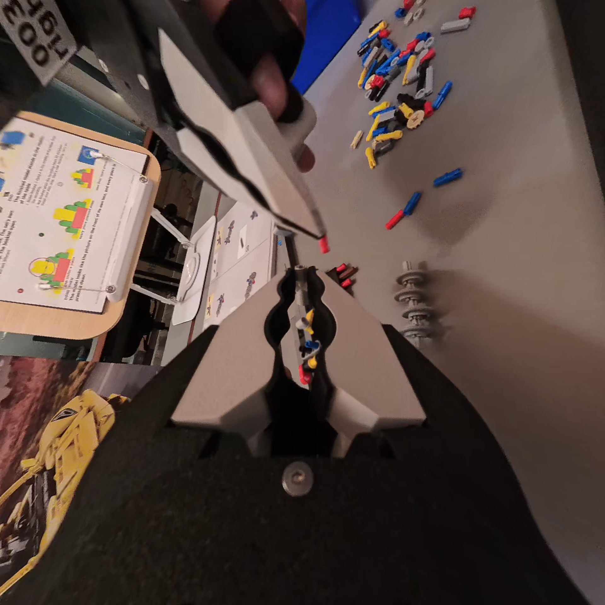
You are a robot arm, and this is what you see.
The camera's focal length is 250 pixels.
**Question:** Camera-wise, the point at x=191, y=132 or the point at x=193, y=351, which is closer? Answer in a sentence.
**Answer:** The nearer to the camera, of the point at x=191, y=132 and the point at x=193, y=351, is the point at x=193, y=351.

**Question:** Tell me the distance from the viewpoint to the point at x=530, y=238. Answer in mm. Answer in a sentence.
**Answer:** In camera coordinates, the point at x=530, y=238 has a depth of 123 mm.

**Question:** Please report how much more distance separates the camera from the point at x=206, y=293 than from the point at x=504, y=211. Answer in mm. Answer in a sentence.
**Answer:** Relative to the point at x=504, y=211, the point at x=206, y=293 is further back by 327 mm.

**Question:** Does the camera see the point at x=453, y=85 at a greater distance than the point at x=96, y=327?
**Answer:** Nope

